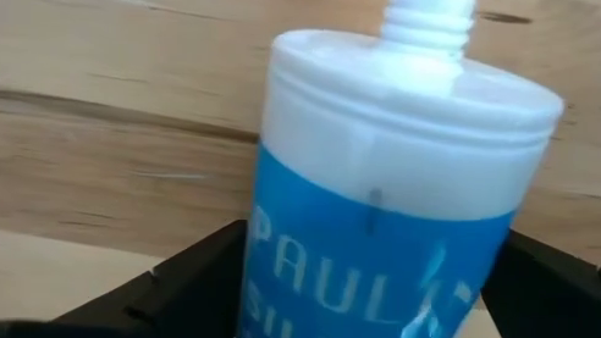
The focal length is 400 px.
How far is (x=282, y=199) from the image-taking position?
69mm

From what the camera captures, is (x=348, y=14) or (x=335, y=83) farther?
(x=348, y=14)

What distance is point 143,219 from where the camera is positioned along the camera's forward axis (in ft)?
0.394

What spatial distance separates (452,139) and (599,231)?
0.086 m

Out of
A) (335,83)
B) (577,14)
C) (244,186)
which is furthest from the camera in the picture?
(244,186)

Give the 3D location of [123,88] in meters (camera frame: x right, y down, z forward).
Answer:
(-0.044, -0.020, 0.103)

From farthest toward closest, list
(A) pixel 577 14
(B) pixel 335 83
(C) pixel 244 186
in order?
(C) pixel 244 186 → (A) pixel 577 14 → (B) pixel 335 83

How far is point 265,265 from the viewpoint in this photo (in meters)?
0.075

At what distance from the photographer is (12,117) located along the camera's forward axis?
0.109 meters

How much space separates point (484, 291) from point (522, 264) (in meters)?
0.019

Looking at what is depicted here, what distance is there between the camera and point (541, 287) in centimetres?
7.3

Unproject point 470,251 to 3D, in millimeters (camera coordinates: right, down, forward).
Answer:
(30, 15, 67)

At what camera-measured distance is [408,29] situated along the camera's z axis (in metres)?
0.067

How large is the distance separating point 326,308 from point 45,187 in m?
0.093

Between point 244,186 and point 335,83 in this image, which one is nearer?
point 335,83

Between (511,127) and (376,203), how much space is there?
2.4 cm

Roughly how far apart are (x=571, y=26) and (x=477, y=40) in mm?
22

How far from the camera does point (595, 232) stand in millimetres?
110

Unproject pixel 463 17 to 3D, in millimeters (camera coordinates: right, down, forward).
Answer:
(28, -26, 67)

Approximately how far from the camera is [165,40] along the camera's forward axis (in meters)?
0.096

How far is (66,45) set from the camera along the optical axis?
0.099m

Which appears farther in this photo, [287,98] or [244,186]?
[244,186]

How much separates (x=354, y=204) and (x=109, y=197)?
0.275 feet
